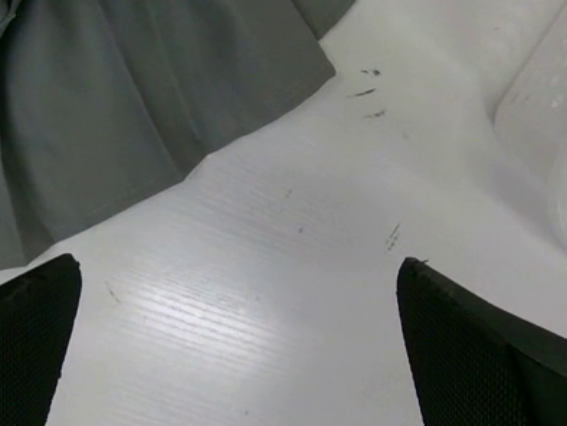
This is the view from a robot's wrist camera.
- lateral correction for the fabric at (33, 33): left
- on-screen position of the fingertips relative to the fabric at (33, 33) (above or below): below
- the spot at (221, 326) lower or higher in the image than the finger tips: lower
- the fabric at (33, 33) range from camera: 242 mm
